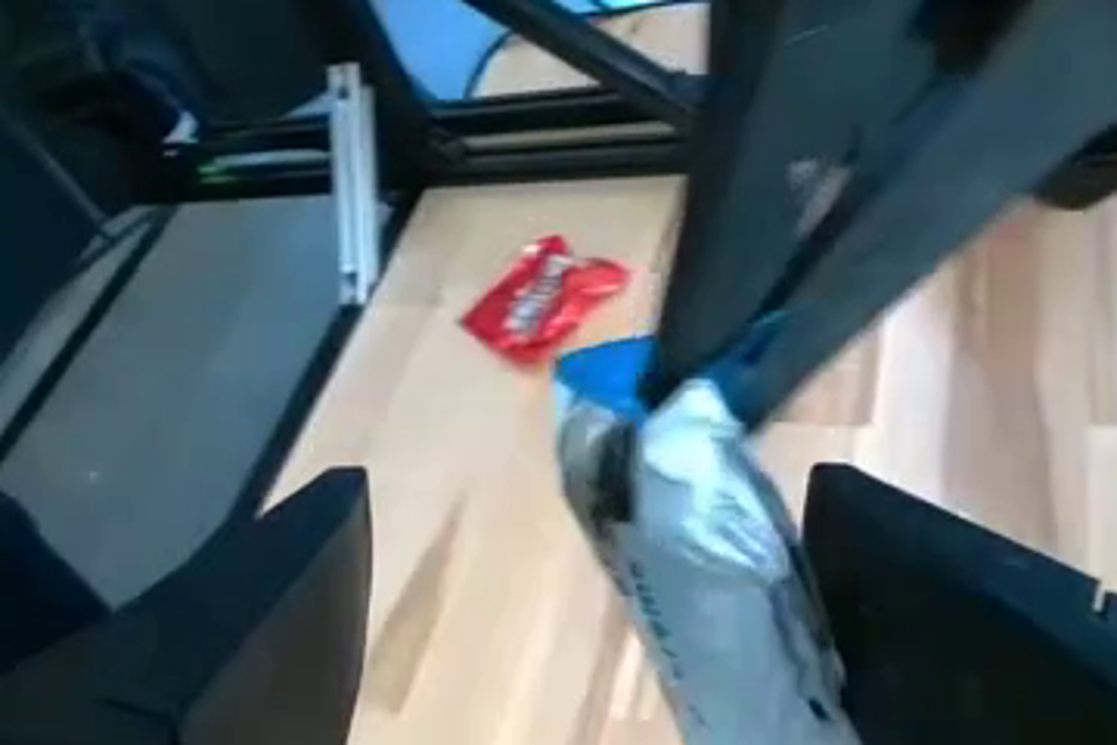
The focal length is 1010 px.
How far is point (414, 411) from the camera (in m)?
0.572
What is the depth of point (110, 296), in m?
2.320
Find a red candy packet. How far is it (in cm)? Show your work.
Position in the image: (553, 287)
Edges: (495, 347), (583, 259)
Size in pixels = √((583 − 495)² + (347 − 259)²) = 124 px
True size ≈ 7.3 cm
Distance from the camera = focal length × true size ÷ size in pixels = 1010 × 7.3 ÷ 124 = 59.5 cm
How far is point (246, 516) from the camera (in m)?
0.564
